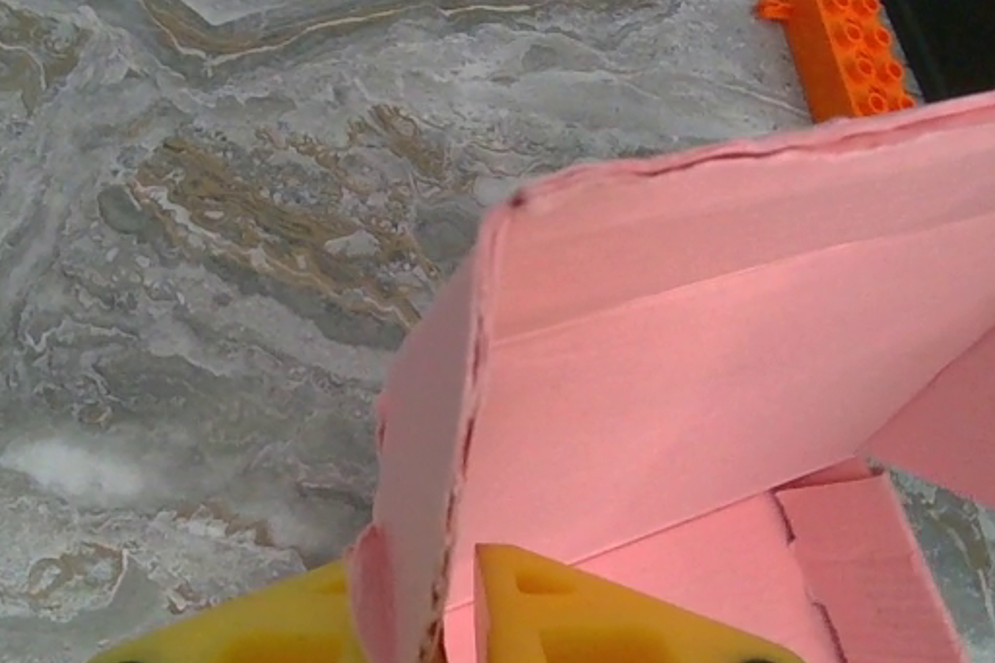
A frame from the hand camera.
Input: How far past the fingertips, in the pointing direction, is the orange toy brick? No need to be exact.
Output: Something like 26 cm.
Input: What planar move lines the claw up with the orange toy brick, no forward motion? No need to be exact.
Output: 16 cm right and 5 cm up.
